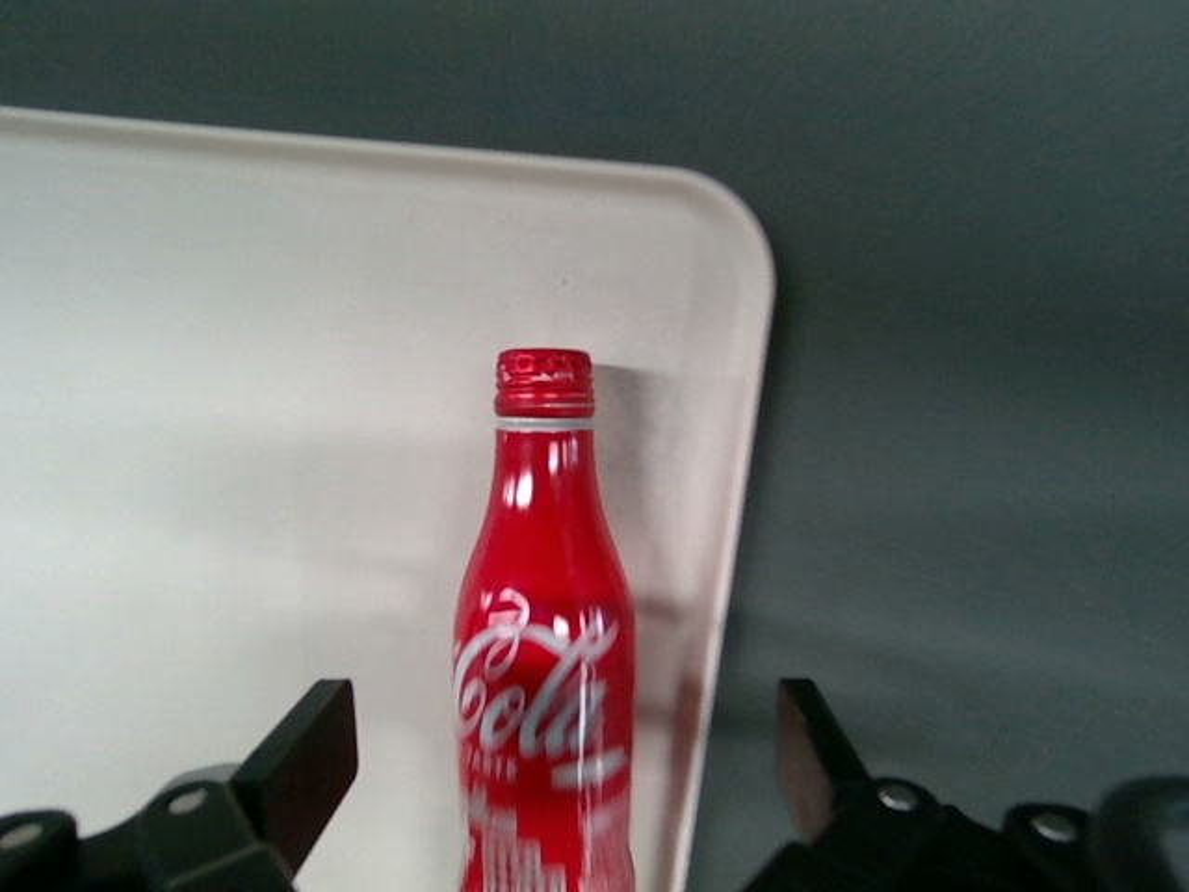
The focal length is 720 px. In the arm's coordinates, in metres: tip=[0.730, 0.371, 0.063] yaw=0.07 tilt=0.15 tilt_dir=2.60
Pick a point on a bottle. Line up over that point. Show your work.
Bottle: pixel (547, 630)
Going straight down, the gripper lands at: (581, 646)
Error right in the image ≈ -0.009 m
Error up in the image ≈ 0.005 m
Image right, in the arm's axes = (cos(yaw), sin(yaw)) = (cos(0.07), sin(0.07)) = (0.998, 0.070)
Image up, in the arm's axes = (-sin(yaw), cos(yaw)) = (-0.070, 0.998)
Move = error right · image right + error up · image up = -0.009 · (0.998, 0.070) + 0.005 · (-0.070, 0.998) = (-0.009, 0.004) m
New position = tip + move = (0.730, 0.371) + (-0.009, 0.004) = (0.721, 0.375) m
Length of the move = √((-0.009)² + 0.004²) = 0.010 m
Lined up to begin with (within 0.02 m)? 0.010 < 0.02, so yes
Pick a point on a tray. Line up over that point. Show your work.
Tray: pixel (242, 372)
Going straight down, the gripper lands at: (581, 646)
Error right in the image ≈ -0.129 m
Error up in the image ≈ 0.077 m
Image right, in the arm's axes = (cos(yaw), sin(yaw)) = (cos(0.07), sin(0.07)) = (0.998, 0.070)
Image up, in the arm's axes = (-sin(yaw), cos(yaw)) = (-0.070, 0.998)
Move = error right · image right + error up · image up = -0.129 · (0.998, 0.070) + 0.077 · (-0.070, 0.998) = (-0.134, 0.068) m
New position = tip + move = (0.730, 0.371) + (-0.134, 0.068) = (0.596, 0.439) m
Length of the move = √((-0.134)² + 0.068²) = 0.150 m
Lined up to begin with (within 0.02 m)? 0.150 ≥ 0.02, so no
